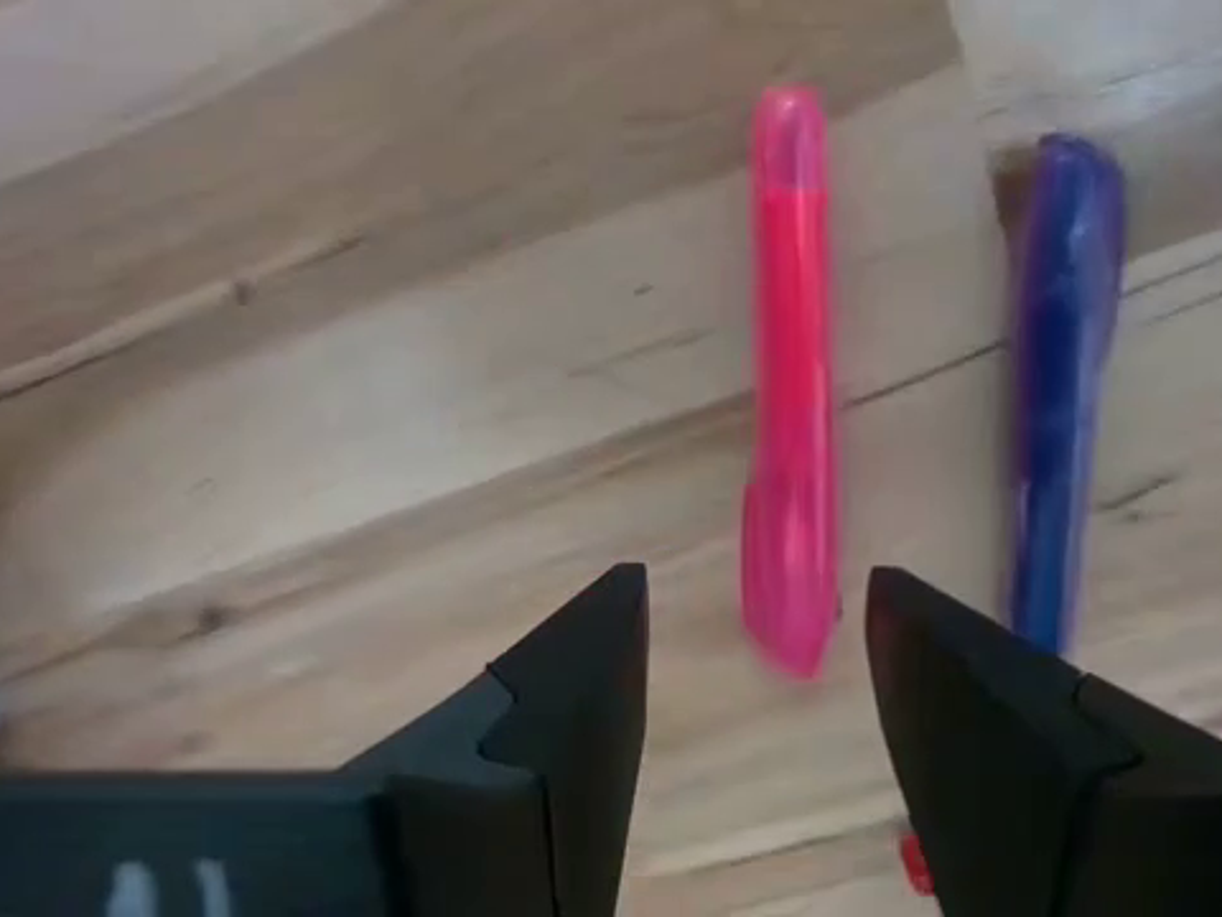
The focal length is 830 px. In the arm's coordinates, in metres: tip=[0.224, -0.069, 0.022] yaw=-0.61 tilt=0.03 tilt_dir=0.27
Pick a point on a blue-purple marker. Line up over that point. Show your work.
Blue-purple marker: at (1060, 383)
Going straight down, the gripper lands at: (757, 543)
Error right in the image ≈ 0.043 m
Error up in the image ≈ 0.026 m
Image right, in the arm's axes = (cos(yaw), sin(yaw)) = (cos(-0.61), sin(-0.61)) = (0.820, -0.573)
Image up, in the arm's axes = (-sin(yaw), cos(yaw)) = (0.573, 0.820)
Move = error right * image right + error up * image up = 0.043 * (0.820, -0.573) + 0.026 * (0.573, 0.820) = (0.050, -0.003) m
New position = tip + move = (0.224, -0.069) + (0.050, -0.003) = (0.274, -0.072) m
Distance to move = sqrt(0.050^2 + (-0.003)^2) = 0.050 m
Lined up to begin with (within 0.02 m)? 0.050 >= 0.02, so no
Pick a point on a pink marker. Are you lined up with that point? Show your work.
Pink marker: at (785, 383)
Going straight down, the gripper lands at: (757, 543)
Error right in the image ≈ 0.003 m
Error up in the image ≈ 0.025 m
Image right, in the arm's axes = (cos(yaw), sin(yaw)) = (cos(-0.61), sin(-0.61)) = (0.820, -0.573)
Image up, in the arm's axes = (-sin(yaw), cos(yaw)) = (0.573, 0.820)
Move = error right * image right + error up * image up = 0.003 * (0.820, -0.573) + 0.025 * (0.573, 0.820) = (0.017, 0.019) m
New position = tip + move = (0.224, -0.069) + (0.017, 0.019) = (0.241, -0.050) m
Distance to move = sqrt(0.017^2 + 0.019^2) = 0.025 m
Lined up (within 0.02 m)? 0.025 >= 0.02, so no
